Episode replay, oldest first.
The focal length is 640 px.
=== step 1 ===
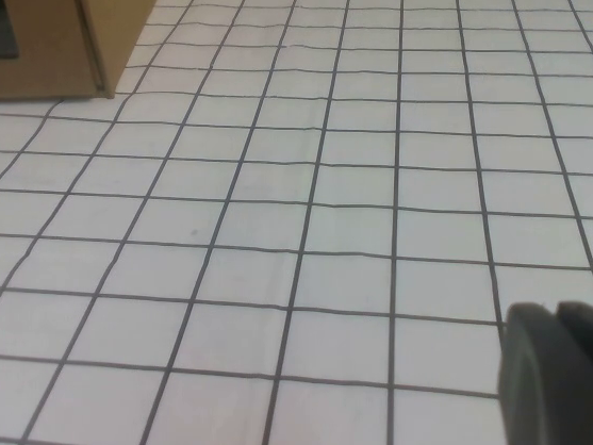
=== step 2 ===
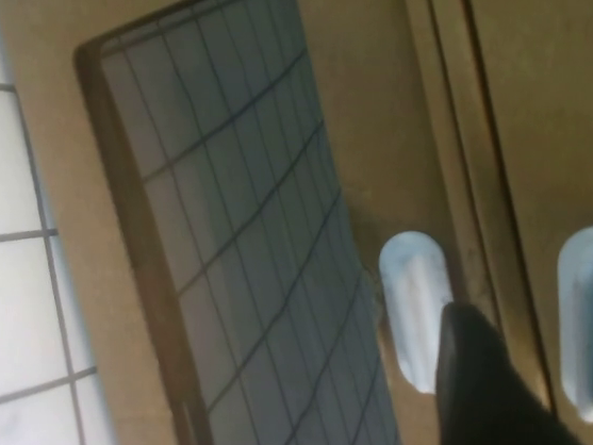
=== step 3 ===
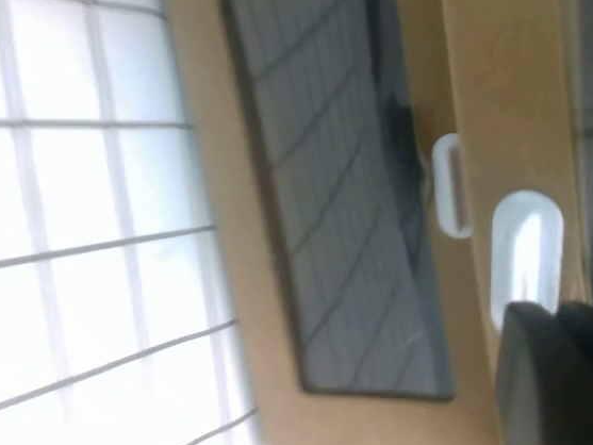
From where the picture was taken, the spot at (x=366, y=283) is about twenty-seven centimetres away.
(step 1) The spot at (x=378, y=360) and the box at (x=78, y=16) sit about twenty-nine centimetres from each other.
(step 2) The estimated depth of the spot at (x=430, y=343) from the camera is fifteen centimetres.
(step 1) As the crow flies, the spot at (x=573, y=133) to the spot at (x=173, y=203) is twenty-four centimetres.
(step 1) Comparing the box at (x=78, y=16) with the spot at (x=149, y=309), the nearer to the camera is the spot at (x=149, y=309).
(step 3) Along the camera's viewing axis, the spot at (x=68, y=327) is twenty-five centimetres out.
